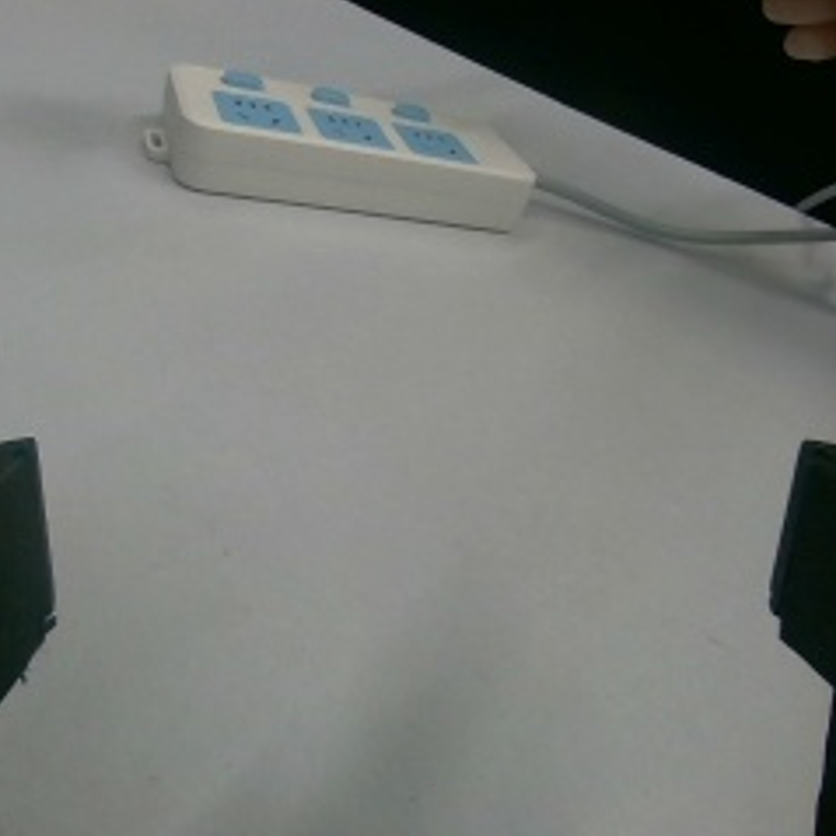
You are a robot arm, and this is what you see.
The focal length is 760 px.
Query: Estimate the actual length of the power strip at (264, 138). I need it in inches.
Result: 6.5 inches
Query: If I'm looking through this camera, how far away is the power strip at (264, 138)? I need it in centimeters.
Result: 30.0 centimeters
